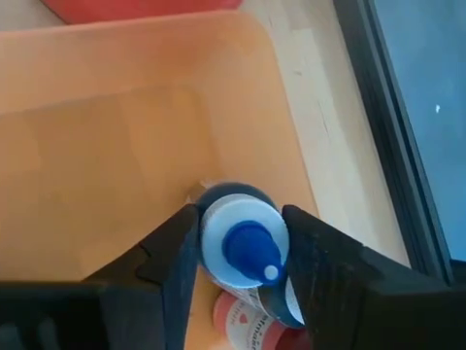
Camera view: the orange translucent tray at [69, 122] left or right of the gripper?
left
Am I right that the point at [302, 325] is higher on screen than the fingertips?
no
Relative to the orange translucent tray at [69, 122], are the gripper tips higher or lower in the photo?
lower
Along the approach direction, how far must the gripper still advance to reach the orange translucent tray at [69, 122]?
around 77 mm
